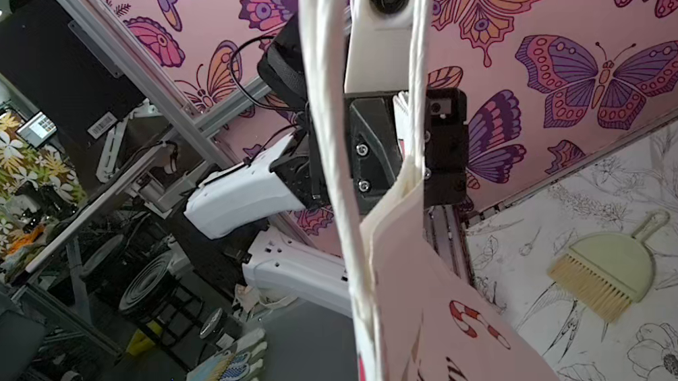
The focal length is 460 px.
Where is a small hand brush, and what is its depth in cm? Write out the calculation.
Location: (603, 269)
Endpoints: (579, 300), (664, 211)
Apparent size = √((664 − 579)² + (300 − 211)²) = 123 px
Real size ≈ 16.0 cm
Distance from the camera = focal length × real size / apparent size = 460 × 16.0 / 123 = 59.8 cm
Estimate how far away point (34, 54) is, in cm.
76.9
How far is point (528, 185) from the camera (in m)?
0.852
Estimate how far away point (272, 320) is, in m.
0.958
